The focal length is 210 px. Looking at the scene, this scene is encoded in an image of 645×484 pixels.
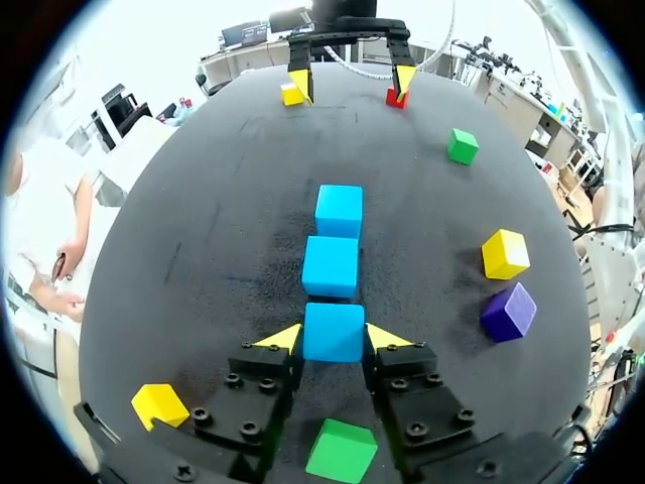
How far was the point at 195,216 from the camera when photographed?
17.8 centimetres

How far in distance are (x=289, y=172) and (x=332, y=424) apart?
211 millimetres

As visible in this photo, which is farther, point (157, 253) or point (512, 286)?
point (157, 253)

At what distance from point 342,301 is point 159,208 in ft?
0.76

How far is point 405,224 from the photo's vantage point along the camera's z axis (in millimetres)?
167

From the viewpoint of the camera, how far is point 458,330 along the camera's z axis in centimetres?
12.5

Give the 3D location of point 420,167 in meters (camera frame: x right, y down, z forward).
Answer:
(0.094, -0.084, 0.202)

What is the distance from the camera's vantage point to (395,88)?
0.531ft

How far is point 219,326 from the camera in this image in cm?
13.0

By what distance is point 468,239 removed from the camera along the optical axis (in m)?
0.16

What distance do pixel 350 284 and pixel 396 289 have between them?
4.5 centimetres

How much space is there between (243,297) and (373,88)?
409mm

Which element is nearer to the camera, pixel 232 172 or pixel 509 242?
pixel 509 242

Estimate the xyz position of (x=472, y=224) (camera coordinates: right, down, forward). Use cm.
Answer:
(13.1, -2.1, 16.7)

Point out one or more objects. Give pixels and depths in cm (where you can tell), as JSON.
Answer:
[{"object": "yellow cube", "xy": [160, 405]}, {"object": "green cube", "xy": [344, 451]}, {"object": "blue cube", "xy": [333, 331], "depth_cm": 9.9}]

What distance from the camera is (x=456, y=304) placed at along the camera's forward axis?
0.13 metres

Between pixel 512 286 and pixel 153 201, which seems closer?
pixel 512 286

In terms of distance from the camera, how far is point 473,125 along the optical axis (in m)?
0.27
